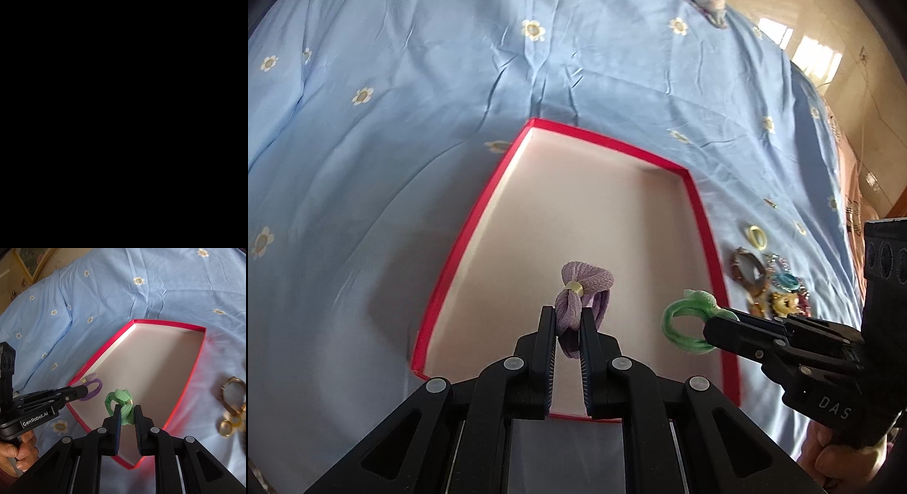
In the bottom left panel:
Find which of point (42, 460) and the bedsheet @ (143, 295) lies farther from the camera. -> the bedsheet @ (143, 295)
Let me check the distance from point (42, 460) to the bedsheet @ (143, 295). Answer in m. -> approximately 0.518 m
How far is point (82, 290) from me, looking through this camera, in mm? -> approximately 542 mm
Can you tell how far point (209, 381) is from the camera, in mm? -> approximately 147 mm
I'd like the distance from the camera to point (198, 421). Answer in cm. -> approximately 11.9 cm
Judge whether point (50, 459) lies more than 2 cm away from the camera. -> yes
